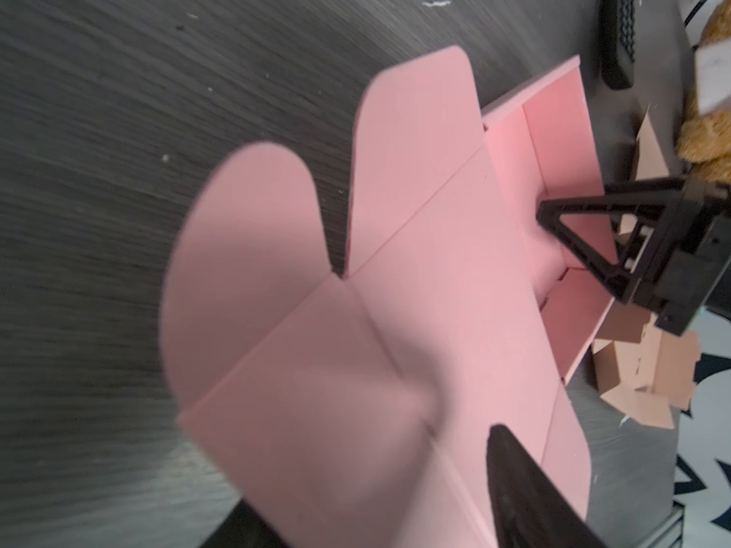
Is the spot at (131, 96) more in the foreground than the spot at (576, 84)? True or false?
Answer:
true
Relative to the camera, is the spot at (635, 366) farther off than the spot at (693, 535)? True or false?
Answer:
false
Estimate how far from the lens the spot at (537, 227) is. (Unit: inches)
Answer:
about 9.2 inches
